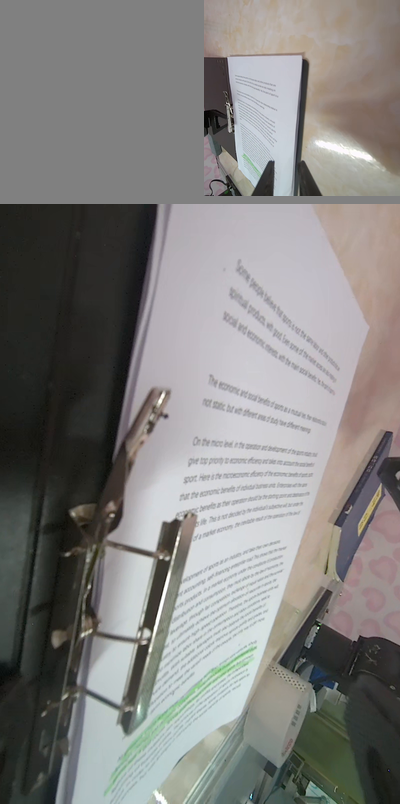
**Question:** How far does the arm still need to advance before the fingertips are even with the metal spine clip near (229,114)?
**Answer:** 20.1 cm

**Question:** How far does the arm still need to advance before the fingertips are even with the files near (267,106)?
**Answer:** 9.3 cm

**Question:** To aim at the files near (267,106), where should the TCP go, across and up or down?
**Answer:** 2.5 cm left / 0.3 cm up

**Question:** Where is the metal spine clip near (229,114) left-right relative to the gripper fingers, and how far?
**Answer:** 14.8 cm left

